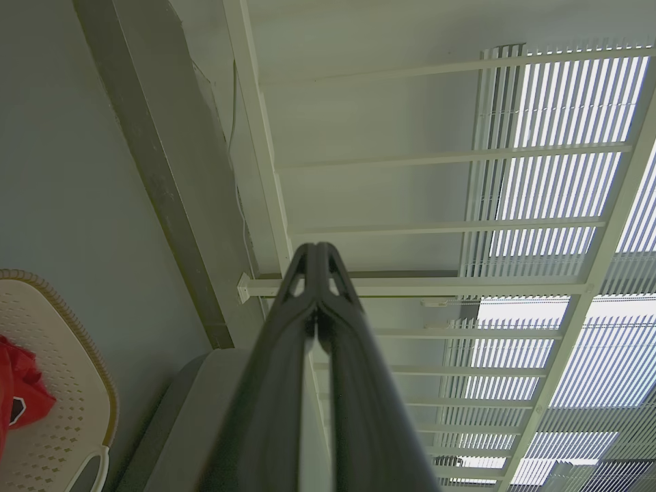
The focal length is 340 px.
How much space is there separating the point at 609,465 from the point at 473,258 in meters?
1.49

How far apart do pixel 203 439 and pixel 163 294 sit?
0.33m

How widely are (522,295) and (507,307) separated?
0.463ft

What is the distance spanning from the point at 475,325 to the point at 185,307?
35.88 inches

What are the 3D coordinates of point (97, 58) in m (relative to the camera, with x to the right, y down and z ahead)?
(-0.418, -0.342, 0.556)

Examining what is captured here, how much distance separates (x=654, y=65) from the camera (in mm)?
652

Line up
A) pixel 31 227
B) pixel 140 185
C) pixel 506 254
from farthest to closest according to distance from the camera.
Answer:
pixel 506 254
pixel 140 185
pixel 31 227

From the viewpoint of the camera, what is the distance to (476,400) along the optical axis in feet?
4.34

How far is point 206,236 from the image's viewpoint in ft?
2.73

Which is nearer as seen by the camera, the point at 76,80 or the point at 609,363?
the point at 76,80

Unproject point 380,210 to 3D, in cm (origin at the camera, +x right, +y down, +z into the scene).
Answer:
(17.3, -11.9, 111.8)

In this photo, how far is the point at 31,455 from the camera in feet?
1.26

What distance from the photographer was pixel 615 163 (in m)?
0.83

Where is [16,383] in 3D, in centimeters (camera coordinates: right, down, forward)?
(-37.9, 16.9, 37.1)

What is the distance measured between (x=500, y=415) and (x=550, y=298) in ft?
1.93

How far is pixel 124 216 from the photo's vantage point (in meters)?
0.64

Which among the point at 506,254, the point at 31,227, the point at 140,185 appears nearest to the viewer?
the point at 31,227

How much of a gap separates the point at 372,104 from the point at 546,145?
452mm

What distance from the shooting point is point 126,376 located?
2.063 feet

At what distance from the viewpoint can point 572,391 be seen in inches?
54.27

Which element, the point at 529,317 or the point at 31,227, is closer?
the point at 31,227

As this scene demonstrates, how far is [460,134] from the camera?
0.96 metres
